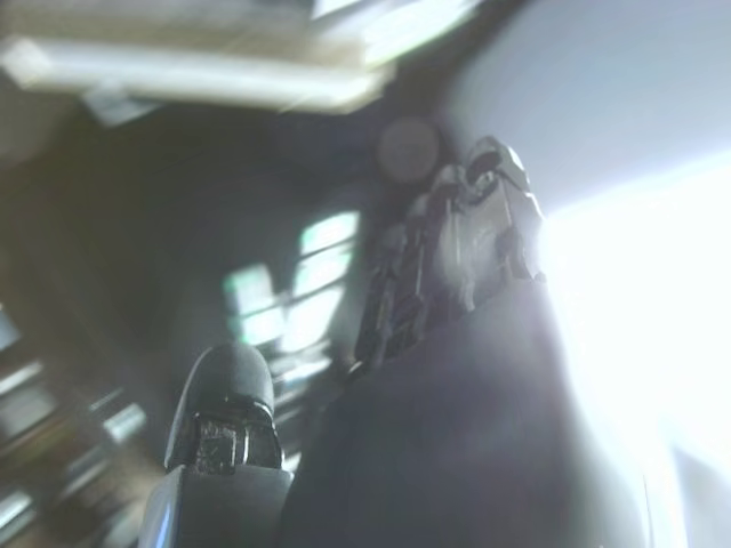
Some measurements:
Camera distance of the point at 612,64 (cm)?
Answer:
The depth of the point at 612,64 is 32.2 cm.
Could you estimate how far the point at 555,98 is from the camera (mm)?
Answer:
Looking through the camera, the point at 555,98 is about 387 mm away.
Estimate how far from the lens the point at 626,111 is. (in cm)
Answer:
Measured from the camera, the point at 626,111 is 33.3 cm away.
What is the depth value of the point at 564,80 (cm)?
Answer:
Relative to the camera, the point at 564,80 sits at a depth of 36.9 cm.
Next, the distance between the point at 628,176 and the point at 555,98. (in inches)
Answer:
The Euclidean distance from the point at 628,176 to the point at 555,98 measures 4.3 in.
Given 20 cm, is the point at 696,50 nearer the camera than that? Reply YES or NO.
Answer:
NO
